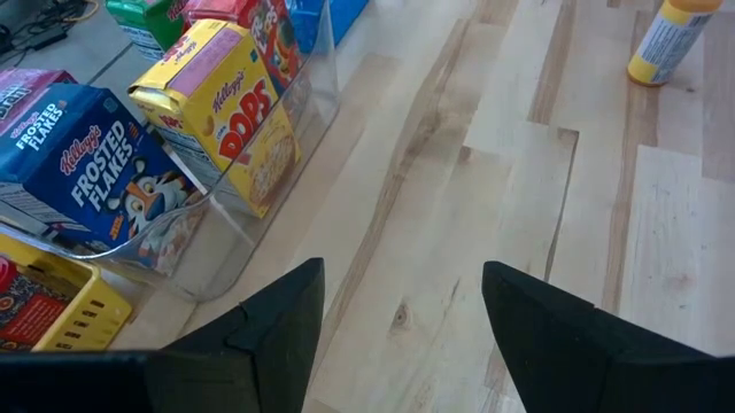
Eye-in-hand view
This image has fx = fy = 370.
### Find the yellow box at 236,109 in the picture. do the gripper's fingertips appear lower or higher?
lower

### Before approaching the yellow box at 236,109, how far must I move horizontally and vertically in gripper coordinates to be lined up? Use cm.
left: 9.7 centimeters, up: 3.5 centimeters

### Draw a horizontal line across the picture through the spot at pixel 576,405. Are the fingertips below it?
no

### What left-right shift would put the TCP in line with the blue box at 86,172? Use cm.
left: 17.2 centimeters

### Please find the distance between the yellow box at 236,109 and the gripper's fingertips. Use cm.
17.9 centimeters

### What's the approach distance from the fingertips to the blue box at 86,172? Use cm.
10.7 centimeters

